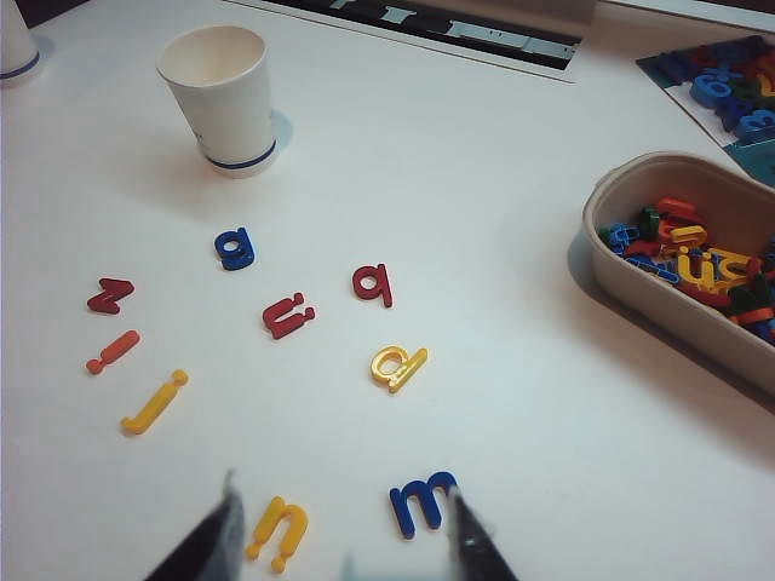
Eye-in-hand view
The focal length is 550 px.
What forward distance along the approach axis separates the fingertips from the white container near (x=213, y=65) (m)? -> 0.364 meters
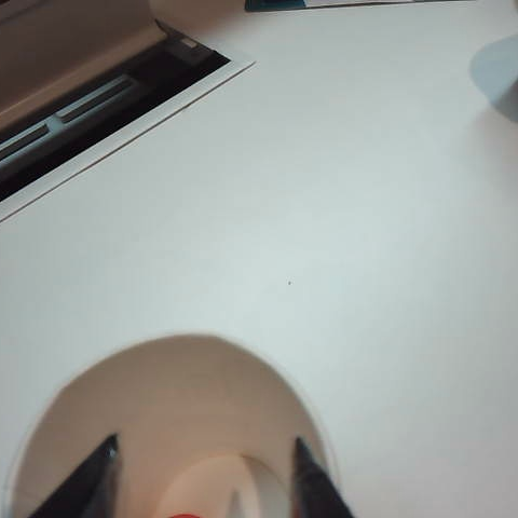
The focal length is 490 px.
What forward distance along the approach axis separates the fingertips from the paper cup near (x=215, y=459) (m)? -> 0.061 meters
